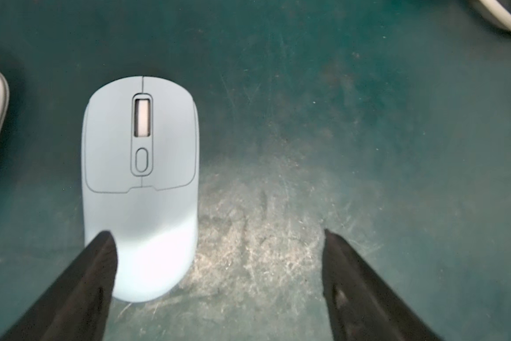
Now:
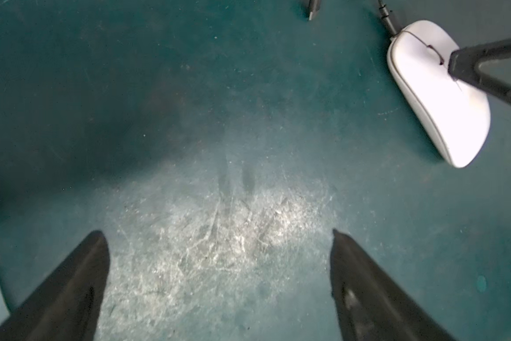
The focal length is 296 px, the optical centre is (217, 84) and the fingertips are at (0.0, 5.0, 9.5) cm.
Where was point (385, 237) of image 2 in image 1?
[500, 270]
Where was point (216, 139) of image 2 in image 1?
[369, 125]
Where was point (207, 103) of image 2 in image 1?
[368, 91]
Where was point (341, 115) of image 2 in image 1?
[483, 139]
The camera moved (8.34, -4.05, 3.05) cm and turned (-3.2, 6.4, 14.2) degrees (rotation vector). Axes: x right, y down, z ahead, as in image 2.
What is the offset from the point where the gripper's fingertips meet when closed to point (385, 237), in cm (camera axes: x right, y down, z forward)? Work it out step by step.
In image 1: (500, 270)
Lens distortion: small
With the camera's turn undone = (500, 270) rotated by (3.2, -6.4, -14.2) degrees = (466, 170)
Shift in x = 466 - 385 = 81 px
Pixels from centre = 466 - 217 = 249 px
Depth = (focal length * move right - pixels from centre * move ahead) / shift = (296 * 8.34 - 249 * 3.05) / 81 = (2468.64 - 759.45) / 81 = 1709.19 / 81 = 21.1 cm
Right of the camera: about 12.0 cm
Down from the camera: about 10.2 cm
Offset = (right, down, depth) - fingertips = (12.0, 10.2, 21.1) - (0.0, 5.0, 9.5) = (12.0, 5.2, 11.6) cm
Would closing now pinch that exact spot? no
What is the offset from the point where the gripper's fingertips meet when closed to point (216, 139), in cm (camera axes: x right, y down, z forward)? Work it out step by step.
In image 1: (369, 125)
Lens distortion: small
With the camera's turn undone = (369, 125) rotated by (3.2, -6.4, -14.2) degrees = (332, 74)
Shift in x = 332 - 216 = 116 px
Pixels from centre = 332 - 217 = 115 px
Depth = (focal length * move right - pixels from centre * move ahead) / shift = (296 * 8.34 - 115 * 3.05) / 116 = (2468.64 - 350.75) / 116 = 2117.89 / 116 = 18.3 cm
Right of the camera: about 0.0 cm
Down from the camera: about 3.2 cm
Offset = (right, down, depth) - fingertips = (0.0, 3.2, 18.3) - (0.0, 5.0, 9.5) = (0.0, -1.8, 8.8) cm
Would closing now pinch that exact spot? no
